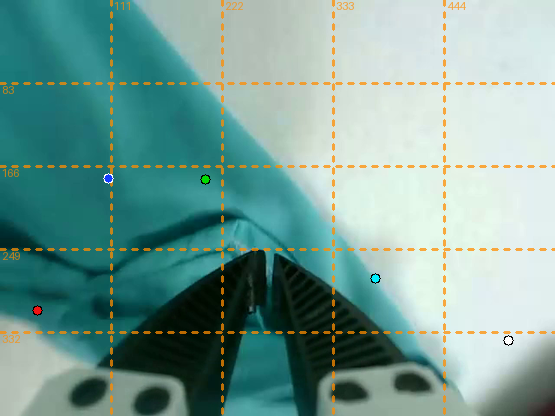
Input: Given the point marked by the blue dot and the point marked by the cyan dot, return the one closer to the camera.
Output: I'd say the point marked by the blue dot.
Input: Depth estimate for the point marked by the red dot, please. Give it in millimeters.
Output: The depth is 147 mm.
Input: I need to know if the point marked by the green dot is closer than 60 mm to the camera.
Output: No.
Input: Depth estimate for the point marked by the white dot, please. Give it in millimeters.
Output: Close to 186 mm.
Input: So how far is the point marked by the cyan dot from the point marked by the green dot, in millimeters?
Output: My estimate is 84 mm.
